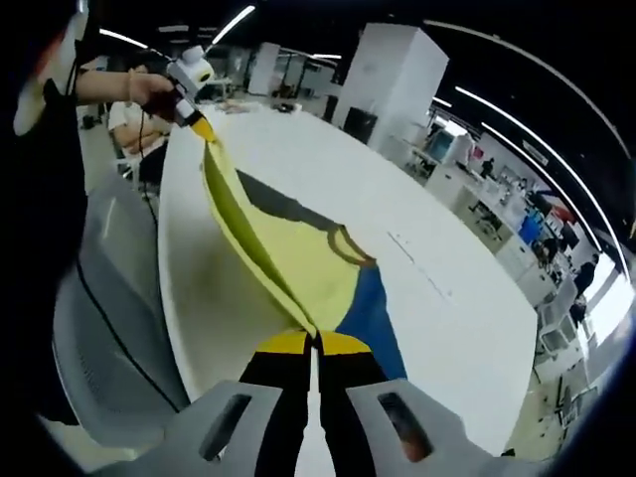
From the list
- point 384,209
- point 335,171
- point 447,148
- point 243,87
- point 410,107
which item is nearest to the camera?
point 384,209

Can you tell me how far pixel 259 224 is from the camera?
45.0cm

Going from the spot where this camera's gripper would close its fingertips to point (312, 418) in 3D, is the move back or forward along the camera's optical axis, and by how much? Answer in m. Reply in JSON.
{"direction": "forward", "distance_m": 0.080}

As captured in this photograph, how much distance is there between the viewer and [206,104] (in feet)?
4.272

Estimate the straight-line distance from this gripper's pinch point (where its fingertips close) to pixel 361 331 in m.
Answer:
0.236

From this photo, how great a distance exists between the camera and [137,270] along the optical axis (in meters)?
0.275

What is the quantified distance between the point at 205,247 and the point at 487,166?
6.335 metres

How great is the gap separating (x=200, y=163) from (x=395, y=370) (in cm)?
75.9

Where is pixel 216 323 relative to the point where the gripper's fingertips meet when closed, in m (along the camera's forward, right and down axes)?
(0.147, -0.158, 0.071)

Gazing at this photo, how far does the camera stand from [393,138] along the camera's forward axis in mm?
2761

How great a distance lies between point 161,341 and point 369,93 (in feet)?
10.976

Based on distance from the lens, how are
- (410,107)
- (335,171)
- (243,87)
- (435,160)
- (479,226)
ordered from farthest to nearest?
(243,87) > (479,226) > (410,107) > (435,160) > (335,171)

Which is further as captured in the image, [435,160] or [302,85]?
[302,85]

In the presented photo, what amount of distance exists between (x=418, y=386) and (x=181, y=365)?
14.98 inches

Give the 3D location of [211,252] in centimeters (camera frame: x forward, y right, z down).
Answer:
(36.6, -19.4, 2.6)

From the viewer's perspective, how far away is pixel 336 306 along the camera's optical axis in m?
0.351

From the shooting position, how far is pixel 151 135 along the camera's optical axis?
893mm

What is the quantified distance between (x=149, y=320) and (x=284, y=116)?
1.521 meters

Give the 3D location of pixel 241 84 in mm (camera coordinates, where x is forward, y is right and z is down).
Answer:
(4445, -1992, -4289)

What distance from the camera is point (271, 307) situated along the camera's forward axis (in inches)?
12.67

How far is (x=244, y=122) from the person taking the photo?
1.035 metres

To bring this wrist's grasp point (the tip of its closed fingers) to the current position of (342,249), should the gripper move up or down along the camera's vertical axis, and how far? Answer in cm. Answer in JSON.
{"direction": "up", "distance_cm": 3.2}

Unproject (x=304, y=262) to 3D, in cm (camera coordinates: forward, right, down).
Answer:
(41.0, -1.8, 4.6)

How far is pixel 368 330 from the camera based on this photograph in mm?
334

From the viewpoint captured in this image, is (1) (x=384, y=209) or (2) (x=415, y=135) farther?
(2) (x=415, y=135)

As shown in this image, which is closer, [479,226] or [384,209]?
[384,209]

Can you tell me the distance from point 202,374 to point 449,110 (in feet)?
22.137
